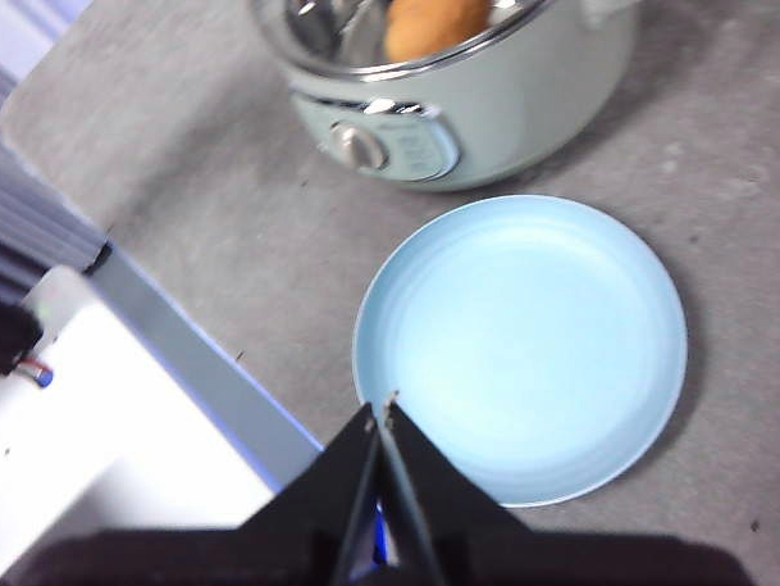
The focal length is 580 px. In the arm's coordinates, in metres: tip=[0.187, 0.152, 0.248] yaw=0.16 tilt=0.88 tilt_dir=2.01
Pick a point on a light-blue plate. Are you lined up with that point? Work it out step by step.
Light-blue plate: pixel (521, 326)
Spot straight below the gripper: (509, 530)
Error right in the picture ≈ 0.022 m
Error up in the picture ≈ 0.122 m
Picture right, in the arm's axes = (cos(yaw), sin(yaw)) = (cos(0.16), sin(0.16)) = (0.987, 0.159)
Picture up, in the arm's axes = (-sin(yaw), cos(yaw)) = (-0.159, 0.987)
Move = error right · picture right + error up · picture up = 0.022 · (0.987, 0.159) + 0.122 · (-0.159, 0.987) = (0.002, 0.124) m
Target = tip + move = (0.187, 0.152) + (0.002, 0.124) = (0.189, 0.276) m
Distance to move = √(0.002² + 0.124²) = 0.124 m
Lined up (within 0.02 m)? 0.124 ≥ 0.02, so no
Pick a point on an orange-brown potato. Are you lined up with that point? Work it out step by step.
Orange-brown potato: pixel (423, 26)
Spot straight below the gripper: (509, 530)
Error right in the picture ≈ -0.014 m
Error up in the picture ≈ 0.292 m
Picture right, in the arm's axes = (cos(yaw), sin(yaw)) = (cos(0.16), sin(0.16)) = (0.987, 0.159)
Picture up, in the arm's axes = (-sin(yaw), cos(yaw)) = (-0.159, 0.987)
Move = error right · picture right + error up · picture up = -0.014 · (0.987, 0.159) + 0.292 · (-0.159, 0.987) = (-0.060, 0.286) m
Target = tip + move = (0.187, 0.152) + (-0.060, 0.286) = (0.127, 0.438) m
Distance to move = √((-0.060)² + 0.286²) = 0.292 m
Lined up (within 0.02 m)? 0.292 ≥ 0.02, so no
